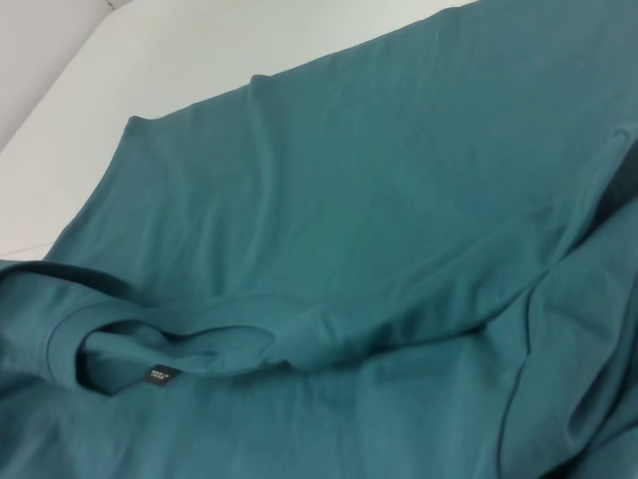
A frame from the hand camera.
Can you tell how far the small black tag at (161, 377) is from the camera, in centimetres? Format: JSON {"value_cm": 37.1}
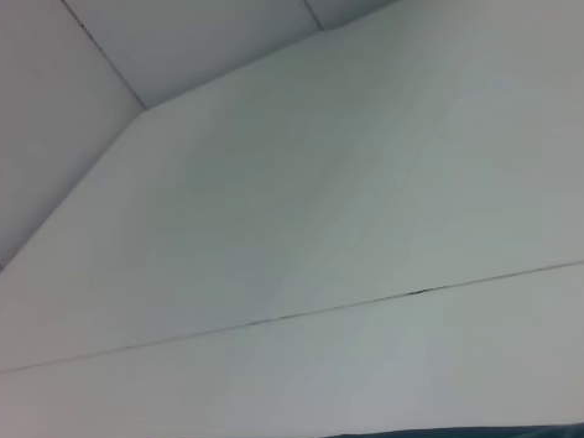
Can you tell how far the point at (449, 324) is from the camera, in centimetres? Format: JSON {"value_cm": 43.4}
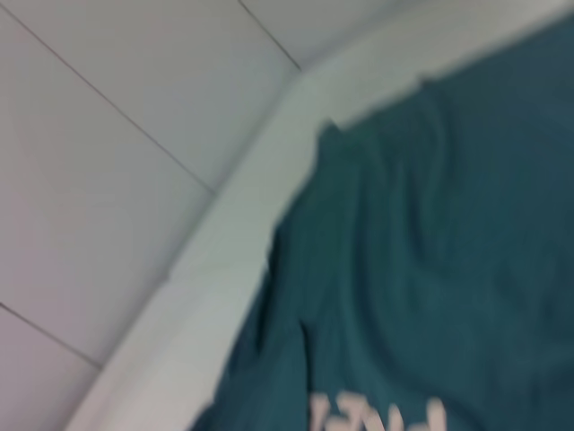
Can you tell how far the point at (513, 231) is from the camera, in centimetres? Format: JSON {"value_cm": 40.4}
